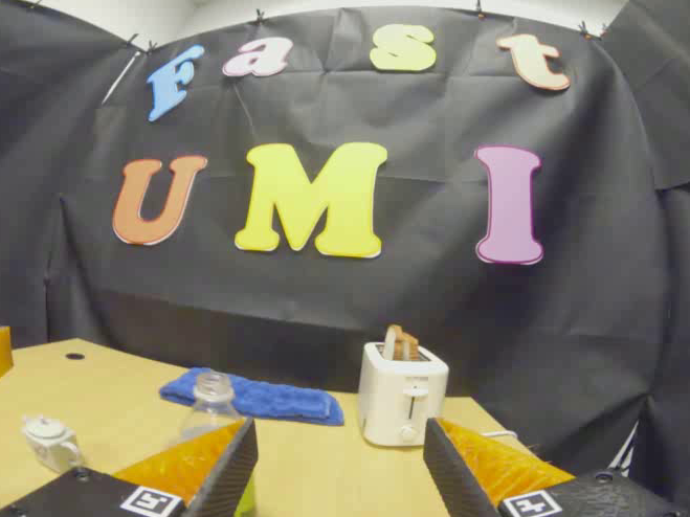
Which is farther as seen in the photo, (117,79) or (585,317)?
(117,79)

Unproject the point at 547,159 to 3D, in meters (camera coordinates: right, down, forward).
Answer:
(0.480, -0.276, 0.668)

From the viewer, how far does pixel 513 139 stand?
704 millimetres

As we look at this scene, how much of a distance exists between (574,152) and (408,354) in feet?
2.229

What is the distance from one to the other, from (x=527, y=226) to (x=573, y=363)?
0.369 meters

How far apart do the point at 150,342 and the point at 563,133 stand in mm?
1287

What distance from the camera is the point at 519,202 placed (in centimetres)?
66.2

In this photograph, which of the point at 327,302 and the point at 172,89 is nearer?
the point at 327,302

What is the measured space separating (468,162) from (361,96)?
0.367 m

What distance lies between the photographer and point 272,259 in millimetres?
789

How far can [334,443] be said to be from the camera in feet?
1.603

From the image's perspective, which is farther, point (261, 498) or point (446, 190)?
point (446, 190)

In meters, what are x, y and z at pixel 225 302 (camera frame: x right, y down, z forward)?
(-0.295, 0.122, 0.787)

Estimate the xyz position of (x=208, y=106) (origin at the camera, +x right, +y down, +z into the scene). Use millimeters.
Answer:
(-447, -576, 940)

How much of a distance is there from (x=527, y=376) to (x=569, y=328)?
6.13 inches

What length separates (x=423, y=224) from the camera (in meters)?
0.729

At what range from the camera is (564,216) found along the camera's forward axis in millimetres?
647

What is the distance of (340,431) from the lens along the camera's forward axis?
1.749 feet

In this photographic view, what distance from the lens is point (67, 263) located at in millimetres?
921

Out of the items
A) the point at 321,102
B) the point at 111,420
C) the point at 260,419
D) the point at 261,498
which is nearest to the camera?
the point at 261,498

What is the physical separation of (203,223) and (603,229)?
1.009 m

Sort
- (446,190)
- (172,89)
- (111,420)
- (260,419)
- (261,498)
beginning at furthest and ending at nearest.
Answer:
(172,89) > (446,190) > (260,419) > (111,420) > (261,498)

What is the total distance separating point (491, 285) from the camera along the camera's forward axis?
0.675 meters
